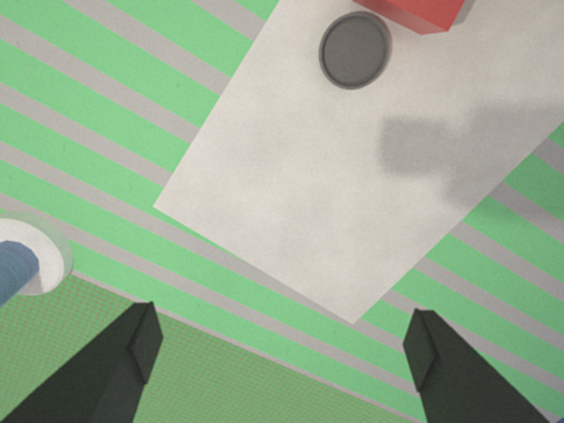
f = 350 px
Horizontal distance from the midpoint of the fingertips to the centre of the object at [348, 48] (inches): 3.5
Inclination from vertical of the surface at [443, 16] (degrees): 90
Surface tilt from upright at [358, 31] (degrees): 90
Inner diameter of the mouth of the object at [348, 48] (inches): 2.0
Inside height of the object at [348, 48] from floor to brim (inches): 0.3
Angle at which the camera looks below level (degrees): 65
